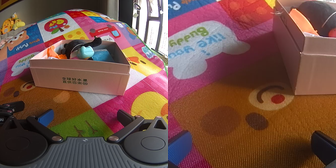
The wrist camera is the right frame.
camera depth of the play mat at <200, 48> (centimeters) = 30
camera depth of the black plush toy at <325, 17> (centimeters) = 26
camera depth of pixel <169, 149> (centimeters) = 10
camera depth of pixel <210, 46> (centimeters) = 30
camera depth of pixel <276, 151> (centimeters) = 15
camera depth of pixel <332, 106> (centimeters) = 19
